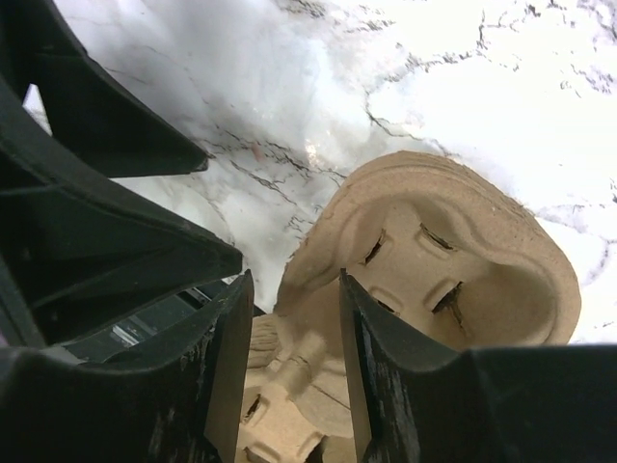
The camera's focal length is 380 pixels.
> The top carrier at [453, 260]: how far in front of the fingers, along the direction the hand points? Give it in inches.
0.8 in
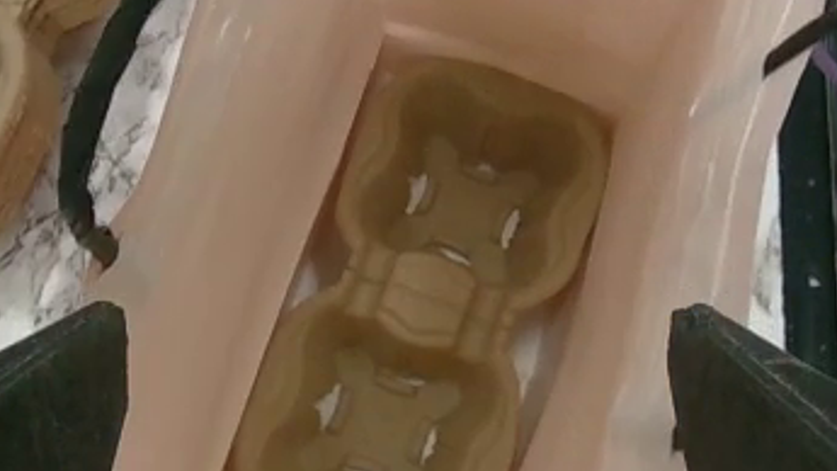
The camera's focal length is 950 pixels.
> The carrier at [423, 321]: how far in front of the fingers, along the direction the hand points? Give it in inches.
5.1 in
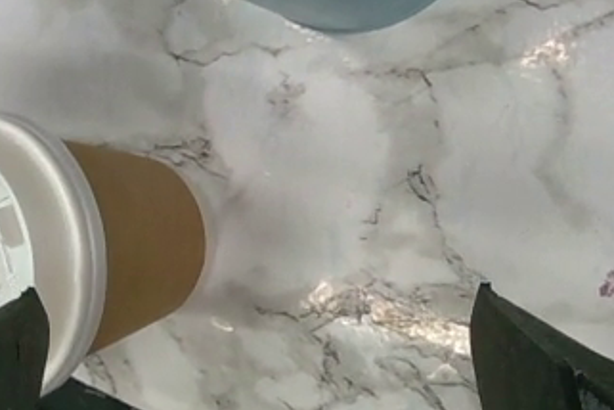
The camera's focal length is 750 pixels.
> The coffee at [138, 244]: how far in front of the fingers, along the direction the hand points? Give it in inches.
2.5 in
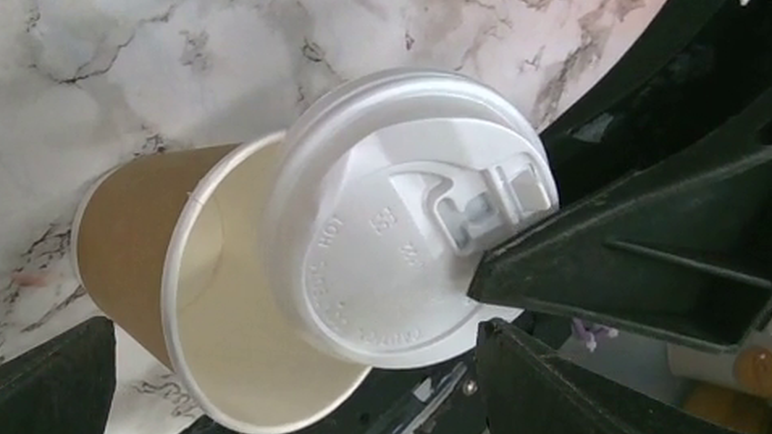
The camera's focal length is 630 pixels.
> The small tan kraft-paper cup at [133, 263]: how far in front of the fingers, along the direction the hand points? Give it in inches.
1.1 in
